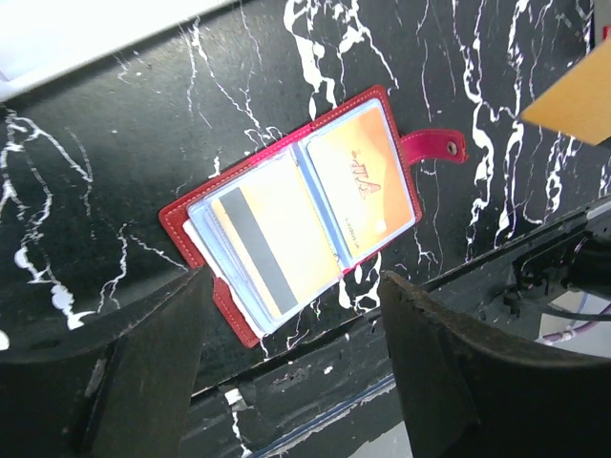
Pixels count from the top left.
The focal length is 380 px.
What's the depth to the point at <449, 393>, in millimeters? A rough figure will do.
About 82 millimetres.
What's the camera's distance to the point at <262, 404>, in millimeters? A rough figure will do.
About 263 millimetres.
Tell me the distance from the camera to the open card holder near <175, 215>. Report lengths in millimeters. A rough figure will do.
About 196 millimetres.
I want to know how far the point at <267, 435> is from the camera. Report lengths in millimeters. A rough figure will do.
About 272 millimetres.
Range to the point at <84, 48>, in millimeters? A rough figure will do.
About 163 millimetres.
